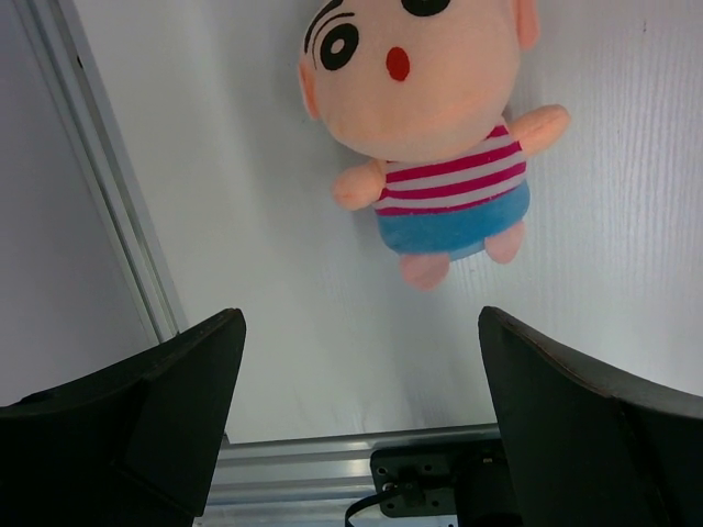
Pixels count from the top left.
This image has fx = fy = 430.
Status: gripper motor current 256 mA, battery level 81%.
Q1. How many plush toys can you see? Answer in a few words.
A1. One plush toy.

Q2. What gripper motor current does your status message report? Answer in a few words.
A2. 256 mA

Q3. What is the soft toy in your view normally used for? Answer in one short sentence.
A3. It is normally used for play, cuddling or decoration.

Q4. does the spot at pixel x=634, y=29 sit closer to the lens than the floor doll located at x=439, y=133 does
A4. no

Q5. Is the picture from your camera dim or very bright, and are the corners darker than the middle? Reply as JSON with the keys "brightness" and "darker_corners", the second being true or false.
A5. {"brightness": "dim", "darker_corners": true}

